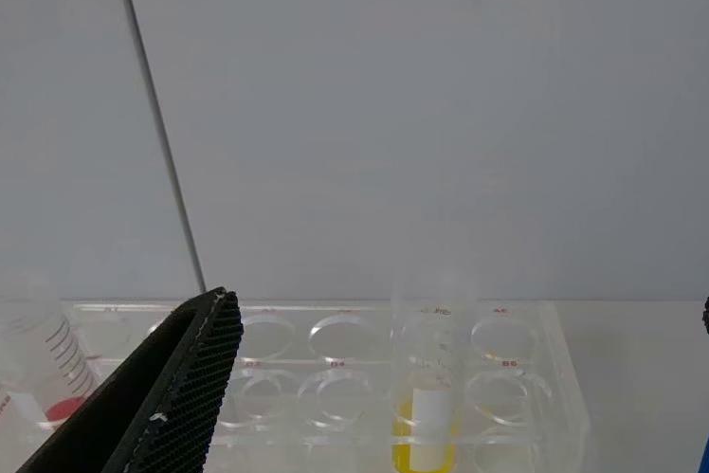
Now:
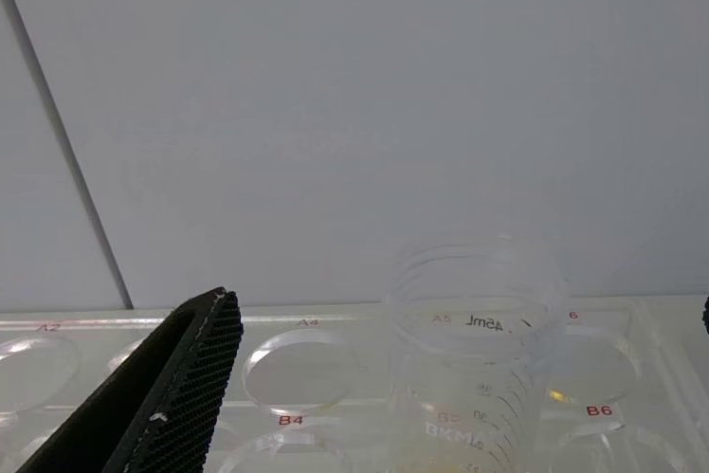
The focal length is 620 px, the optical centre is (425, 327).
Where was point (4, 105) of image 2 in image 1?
[139, 159]
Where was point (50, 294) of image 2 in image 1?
[151, 286]
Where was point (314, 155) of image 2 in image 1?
[345, 197]
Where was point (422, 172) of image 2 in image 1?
[418, 211]
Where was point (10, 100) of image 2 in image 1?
[144, 156]
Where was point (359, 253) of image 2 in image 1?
[373, 264]
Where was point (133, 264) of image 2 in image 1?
[212, 267]
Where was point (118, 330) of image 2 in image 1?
hidden
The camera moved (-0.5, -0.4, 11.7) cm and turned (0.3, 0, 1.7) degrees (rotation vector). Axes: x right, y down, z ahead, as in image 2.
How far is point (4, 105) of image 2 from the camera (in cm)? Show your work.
Same point in image 1: (139, 159)
Lens distortion: small
Without the rotation = (139, 159) rotated by (-0.3, 0, -1.7) degrees = (135, 171)
Disparity in x = 135 - 4 = 131 px
Pixels from centre = 135 - 425 = -290 px
Depth = (focal length * move right - pixels from centre * move ahead) / disparity = (620 * (-0.5) - (-290) * 11.7) / 131 = (-310 - (-3393)) / 131 = 3083 / 131 = 23.5 cm
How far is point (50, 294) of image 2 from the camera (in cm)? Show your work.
Same point in image 1: (151, 286)
Lens distortion: small
Without the rotation = (151, 286) rotated by (-0.3, 0, -1.7) degrees = (150, 297)
Disparity in x = 150 - 50 = 100 px
Pixels from centre = 150 - 425 = -275 px
Depth = (focal length * move right - pixels from centre * move ahead) / disparity = (620 * (-0.5) - (-275) * 11.7) / 100 = (-310 - (-3217.5)) / 100 = 2907.5 / 100 = 29.1 cm
